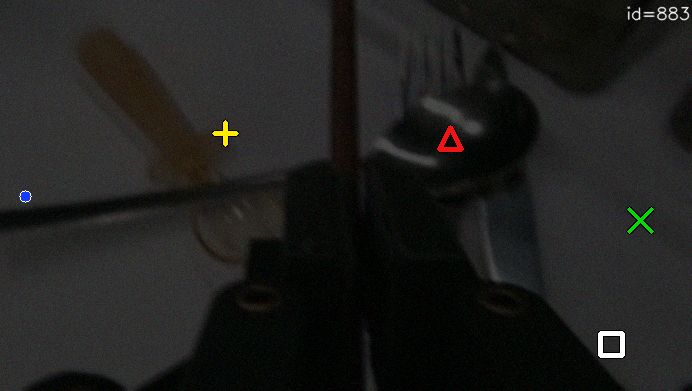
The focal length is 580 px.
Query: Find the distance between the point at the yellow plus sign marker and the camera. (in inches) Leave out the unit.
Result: 8
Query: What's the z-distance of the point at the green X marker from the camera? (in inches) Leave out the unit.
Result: 7
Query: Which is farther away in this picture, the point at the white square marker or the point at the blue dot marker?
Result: point at the blue dot marker
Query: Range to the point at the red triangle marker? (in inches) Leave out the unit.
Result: 7
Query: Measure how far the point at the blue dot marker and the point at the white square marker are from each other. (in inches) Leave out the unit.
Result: 7
